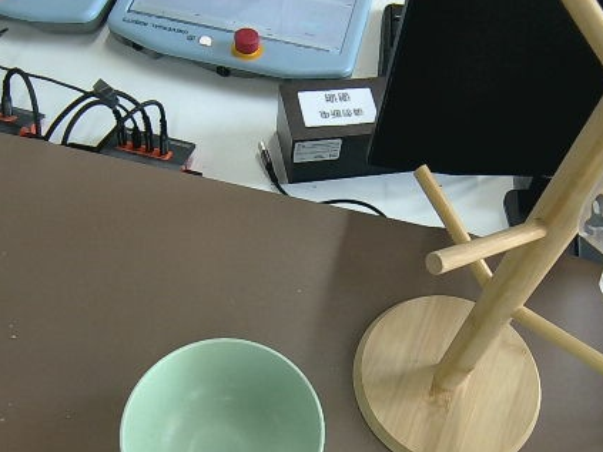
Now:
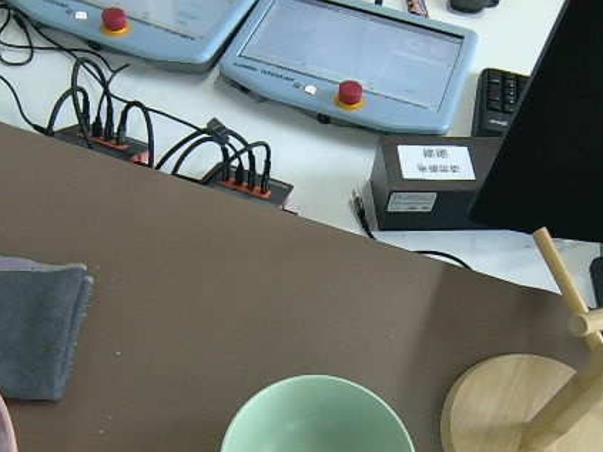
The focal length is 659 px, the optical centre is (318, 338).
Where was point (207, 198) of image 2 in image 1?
[102, 166]
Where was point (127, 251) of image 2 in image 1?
[15, 229]
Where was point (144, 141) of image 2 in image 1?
[30, 111]
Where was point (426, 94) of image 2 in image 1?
[327, 36]
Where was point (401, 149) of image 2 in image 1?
[301, 96]
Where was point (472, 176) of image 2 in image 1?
[374, 118]
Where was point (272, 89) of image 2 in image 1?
[166, 43]
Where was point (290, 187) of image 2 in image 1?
[192, 146]
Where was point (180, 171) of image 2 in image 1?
[71, 140]
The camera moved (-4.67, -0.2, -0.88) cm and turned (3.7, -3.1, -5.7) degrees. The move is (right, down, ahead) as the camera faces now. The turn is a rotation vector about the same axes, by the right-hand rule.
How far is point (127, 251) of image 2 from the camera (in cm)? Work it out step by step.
Same point in image 1: (15, 229)
Lens distortion: small
Without the rotation = (15, 229) rotated by (-3.7, 3.1, 5.7) degrees = (70, 247)
Disparity in x = 70 − 127 = -57 px
Pixels from centre = 70 − 318 = -248 px
Depth = (focal length × move right − pixels from centre × move ahead) ÷ disparity = (659 × (-4.67) − (-248) × (-0.88)) ÷ (-57) = (-3077.53 − 218.24) ÷ (-57) = -3295.77 ÷ (-57) = 57.8 cm
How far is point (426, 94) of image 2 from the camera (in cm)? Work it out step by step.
Same point in image 1: (327, 36)
Lens distortion: small
Without the rotation = (327, 36) rotated by (-3.7, 3.1, 5.7) degrees = (389, 89)
Disparity in x = 389 − 426 = -37 px
Pixels from centre = 389 − 318 = 71 px
Depth = (focal length × move right − pixels from centre × move ahead) ÷ disparity = (659 × (-4.67) − 71 × (-0.88)) ÷ (-37) = (-3077.53 − (-62.48)) ÷ (-37) = -3015.05 ÷ (-37) = 81.5 cm
